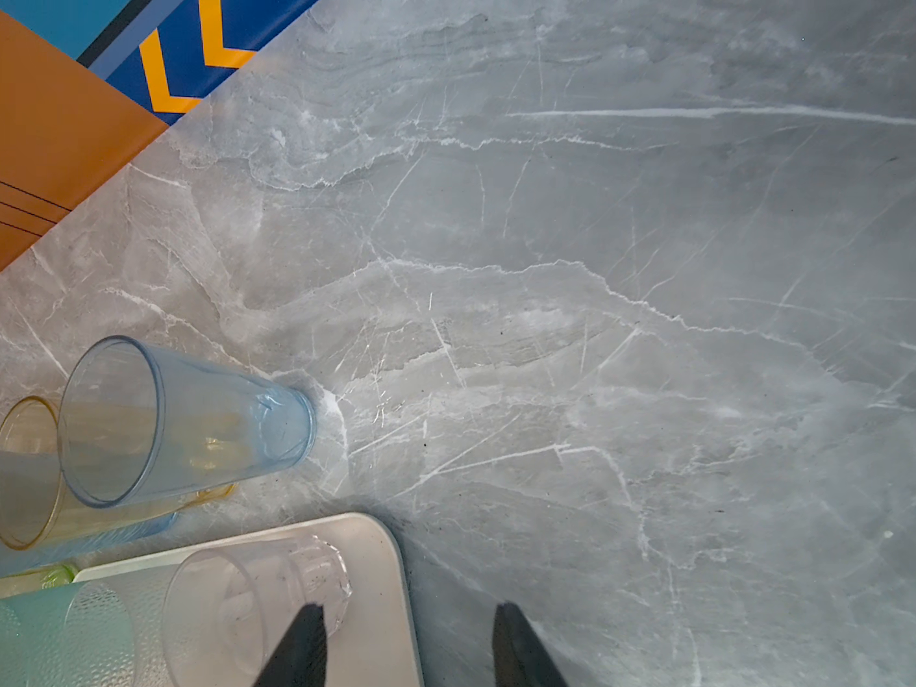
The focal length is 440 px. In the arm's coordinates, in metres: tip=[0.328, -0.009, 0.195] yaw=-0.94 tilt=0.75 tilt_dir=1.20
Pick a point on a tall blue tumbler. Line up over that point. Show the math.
Tall blue tumbler: pixel (169, 426)
Going straight down, the gripper lands at: (552, 512)
Offset right in the picture ≈ -0.159 m
Offset up in the picture ≈ 0.045 m
Picture right, in the arm's axes = (cos(yaw), sin(yaw)) = (cos(-0.94), sin(-0.94)) = (0.590, -0.808)
Picture up, in the arm's axes = (-sin(yaw), cos(yaw)) = (0.808, 0.590)
Move = offset right × picture right + offset up × picture up = -0.159 × (0.590, -0.808) + 0.045 × (0.808, 0.590) = (-0.057, 0.155) m
Target = tip + move = (0.328, -0.009) + (-0.057, 0.155) = (0.271, 0.146) m
Length of the move = √((-0.057)² + 0.155²) = 0.165 m
Lined up before moving (within 0.02 m)? 0.165 ≥ 0.02, so no
